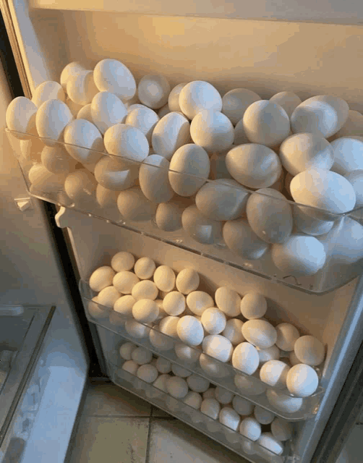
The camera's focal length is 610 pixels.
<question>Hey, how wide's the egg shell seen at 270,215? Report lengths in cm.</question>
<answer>4 centimetres</answer>
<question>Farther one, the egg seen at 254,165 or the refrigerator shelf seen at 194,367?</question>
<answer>The refrigerator shelf</answer>
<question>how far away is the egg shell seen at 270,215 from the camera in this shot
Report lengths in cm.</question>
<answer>59 centimetres</answer>
